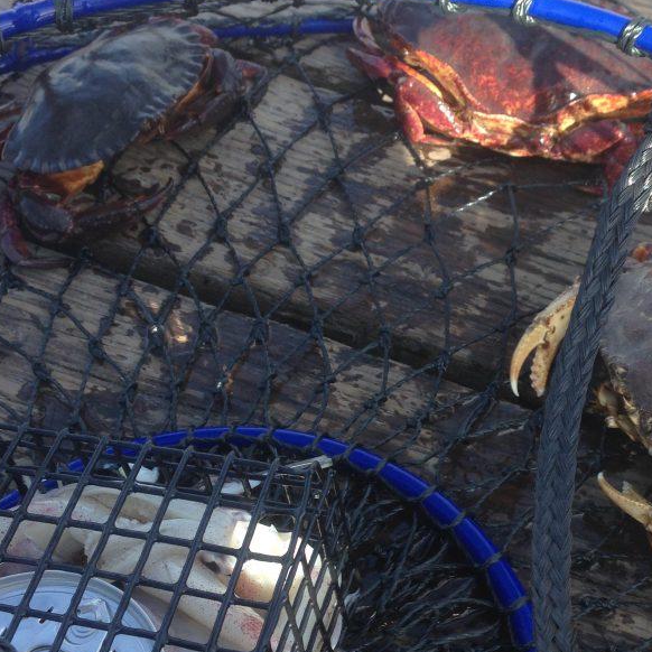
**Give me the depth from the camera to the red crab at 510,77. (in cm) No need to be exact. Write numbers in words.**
sixty-eight centimetres

